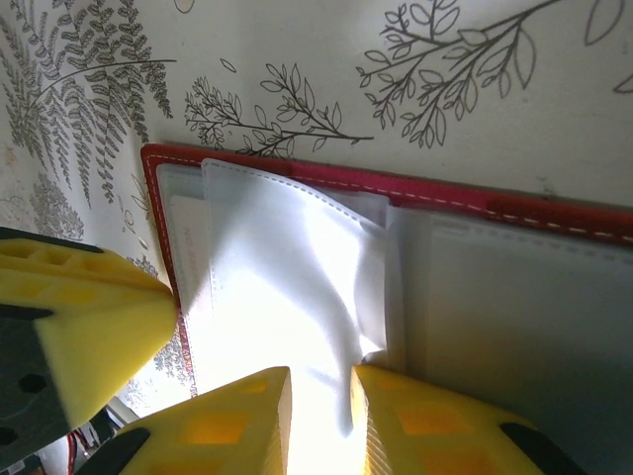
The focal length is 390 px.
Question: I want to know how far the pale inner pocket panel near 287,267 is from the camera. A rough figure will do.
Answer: 10cm.

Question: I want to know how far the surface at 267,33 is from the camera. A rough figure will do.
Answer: 8cm.

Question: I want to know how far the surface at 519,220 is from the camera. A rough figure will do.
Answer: 6cm.

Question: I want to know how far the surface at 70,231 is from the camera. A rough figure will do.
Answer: 20cm.

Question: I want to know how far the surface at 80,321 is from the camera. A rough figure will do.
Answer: 10cm.

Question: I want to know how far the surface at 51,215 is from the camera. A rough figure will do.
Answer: 21cm.

